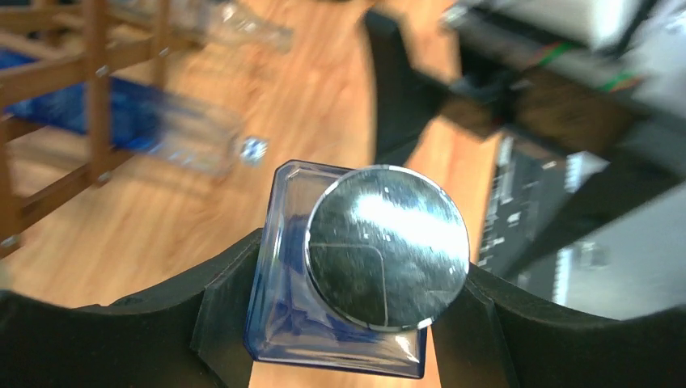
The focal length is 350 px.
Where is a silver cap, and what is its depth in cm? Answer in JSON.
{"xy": [387, 244], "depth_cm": 8.7}
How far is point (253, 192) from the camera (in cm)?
45.1
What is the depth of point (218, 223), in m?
0.434
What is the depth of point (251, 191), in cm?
45.1
